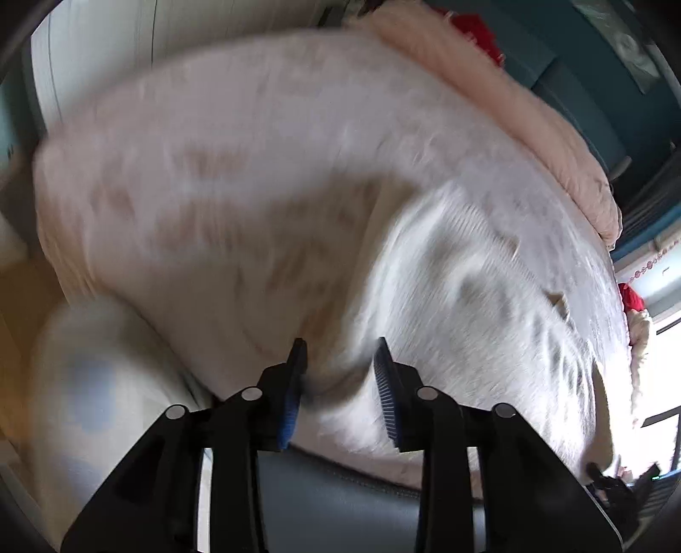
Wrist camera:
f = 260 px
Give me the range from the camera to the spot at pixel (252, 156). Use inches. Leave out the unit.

7.9

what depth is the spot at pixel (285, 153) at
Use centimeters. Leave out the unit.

21.6

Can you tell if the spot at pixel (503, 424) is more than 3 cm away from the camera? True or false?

True.

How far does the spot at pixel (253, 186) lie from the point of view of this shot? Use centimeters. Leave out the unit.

18.9

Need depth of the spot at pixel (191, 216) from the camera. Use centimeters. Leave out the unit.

15.9

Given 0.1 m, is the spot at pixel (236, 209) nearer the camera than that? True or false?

False.

